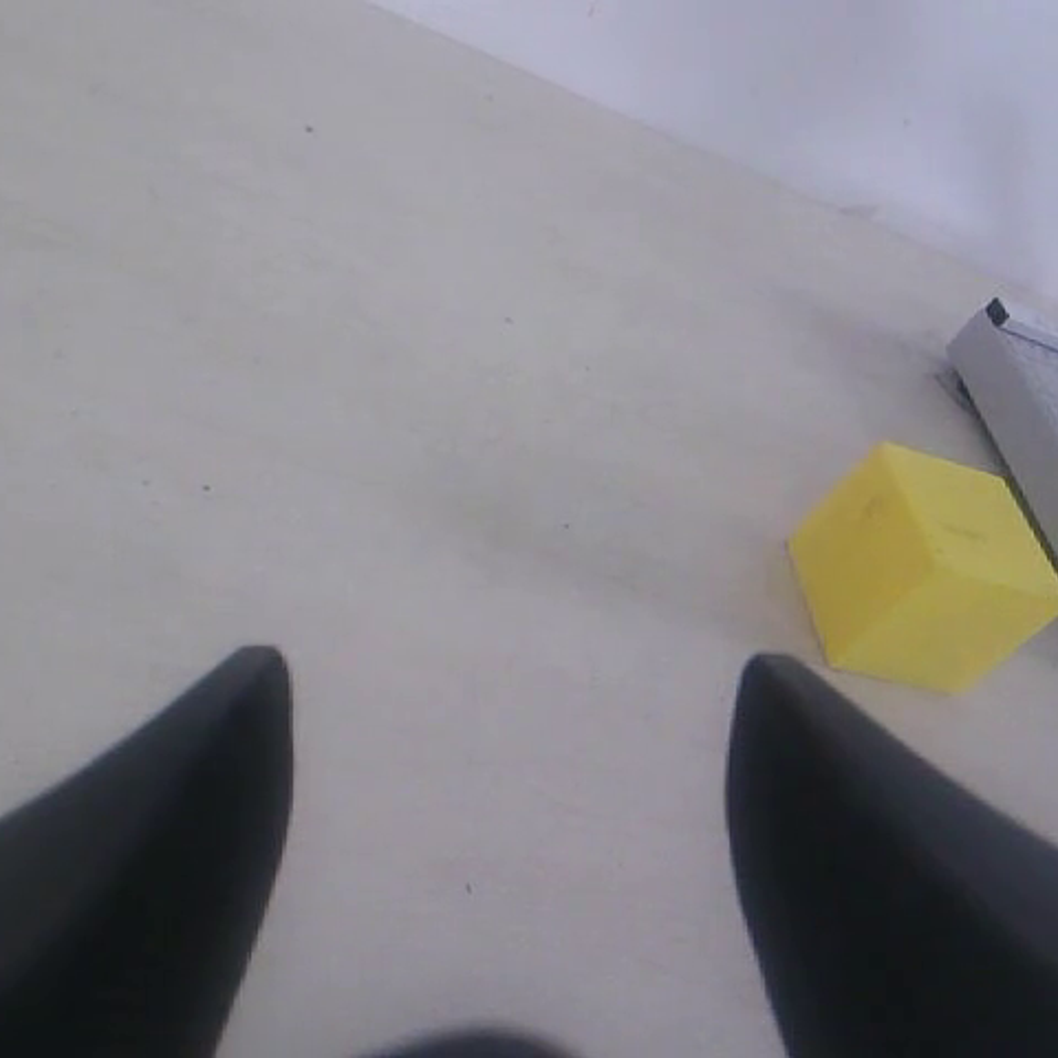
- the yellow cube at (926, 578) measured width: 0.091 meters.
